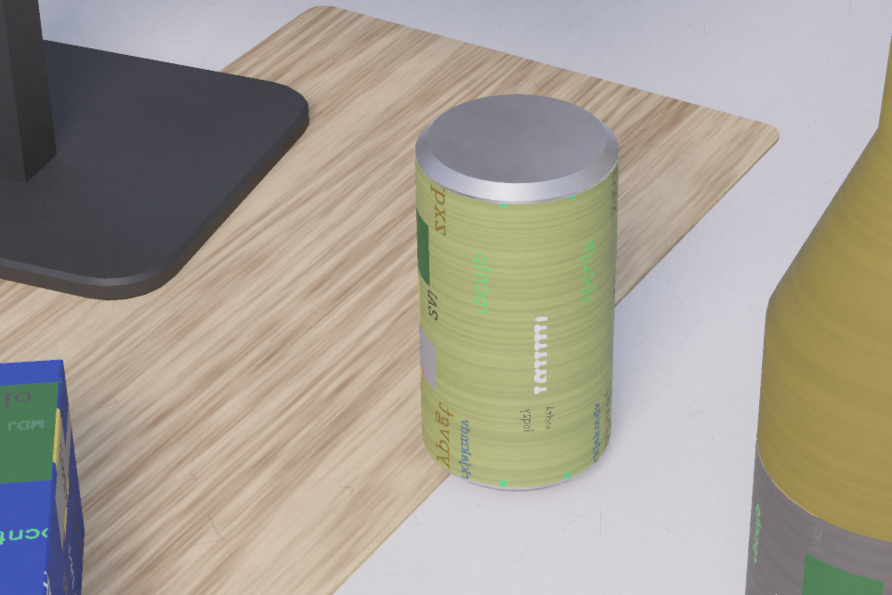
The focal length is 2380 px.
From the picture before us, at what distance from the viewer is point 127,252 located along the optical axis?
3.023 ft

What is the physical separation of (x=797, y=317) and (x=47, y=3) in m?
0.653

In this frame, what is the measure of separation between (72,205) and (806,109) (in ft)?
1.048

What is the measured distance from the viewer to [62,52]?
41.77 inches

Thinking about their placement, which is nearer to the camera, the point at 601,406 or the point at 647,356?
the point at 601,406

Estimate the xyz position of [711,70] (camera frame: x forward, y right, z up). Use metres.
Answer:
(1.063, 0.119, 0.101)

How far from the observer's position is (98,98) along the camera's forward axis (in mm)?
1025

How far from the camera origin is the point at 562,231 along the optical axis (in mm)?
751

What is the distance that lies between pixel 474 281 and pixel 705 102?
1.005ft

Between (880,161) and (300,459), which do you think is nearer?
(880,161)

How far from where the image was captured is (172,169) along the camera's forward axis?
974 mm

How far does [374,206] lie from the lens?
3.170 ft

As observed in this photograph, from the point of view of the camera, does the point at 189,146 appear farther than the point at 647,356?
Yes

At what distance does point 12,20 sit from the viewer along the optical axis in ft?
3.054

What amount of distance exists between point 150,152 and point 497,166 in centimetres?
27.3

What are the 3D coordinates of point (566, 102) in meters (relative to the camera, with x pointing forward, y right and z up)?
(0.785, 0.040, 0.064)

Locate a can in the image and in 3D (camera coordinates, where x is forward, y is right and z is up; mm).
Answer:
(517, 289), at (760, 23, 3)

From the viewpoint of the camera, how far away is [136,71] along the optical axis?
1045mm
